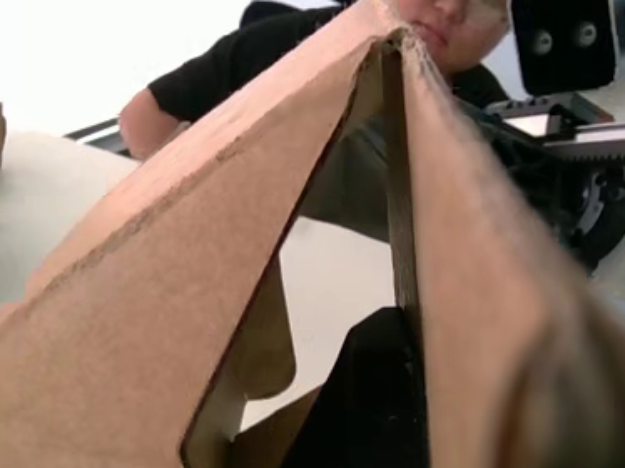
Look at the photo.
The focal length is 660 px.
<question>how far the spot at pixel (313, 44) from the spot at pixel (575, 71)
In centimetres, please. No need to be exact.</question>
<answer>17</answer>
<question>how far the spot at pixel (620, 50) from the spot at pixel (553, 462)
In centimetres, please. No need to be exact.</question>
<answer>20</answer>
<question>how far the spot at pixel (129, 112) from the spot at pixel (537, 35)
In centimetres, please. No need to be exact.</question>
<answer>82</answer>
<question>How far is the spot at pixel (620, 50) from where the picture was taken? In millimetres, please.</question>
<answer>218</answer>
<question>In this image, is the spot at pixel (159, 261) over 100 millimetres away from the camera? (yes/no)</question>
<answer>no</answer>
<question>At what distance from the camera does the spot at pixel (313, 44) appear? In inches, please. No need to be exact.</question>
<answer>3</answer>
